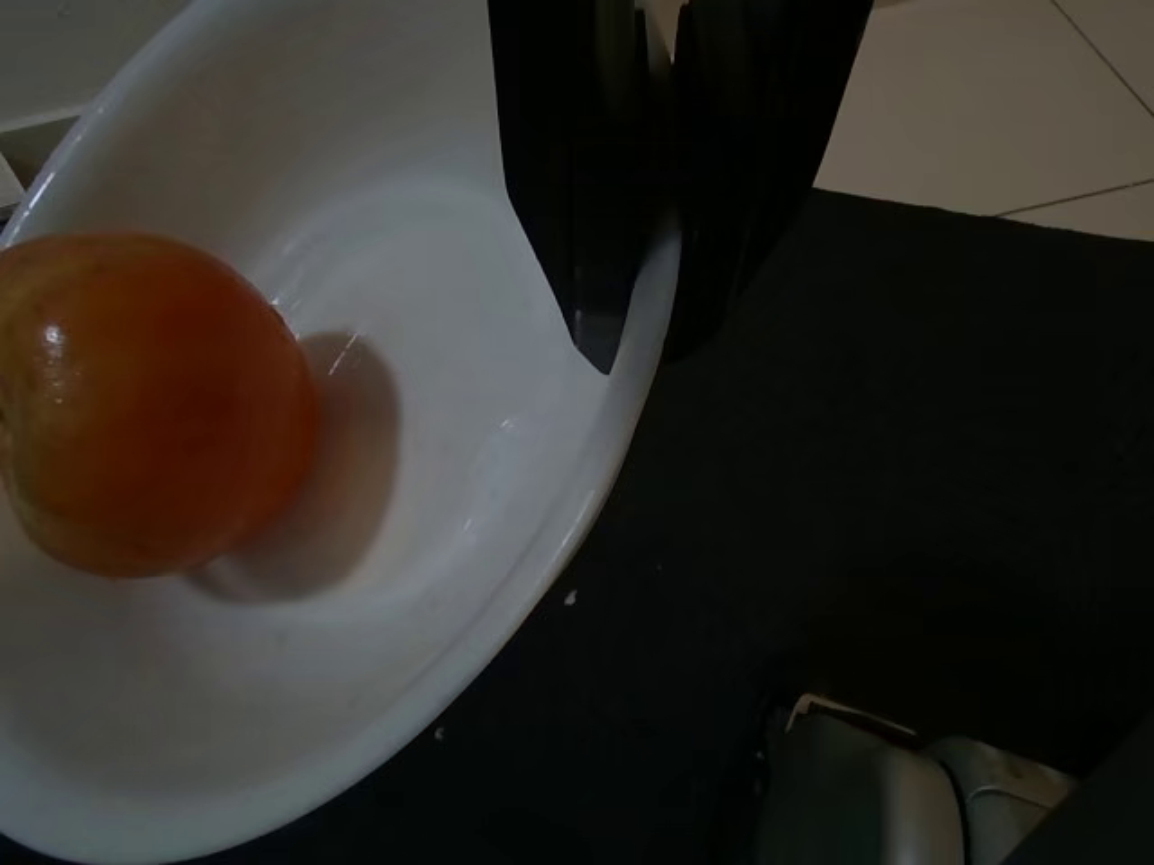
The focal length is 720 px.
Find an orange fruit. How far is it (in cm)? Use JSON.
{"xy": [152, 406], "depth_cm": 11.9}
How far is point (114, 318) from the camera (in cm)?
11.9
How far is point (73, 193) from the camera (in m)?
0.170
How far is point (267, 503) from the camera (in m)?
0.136
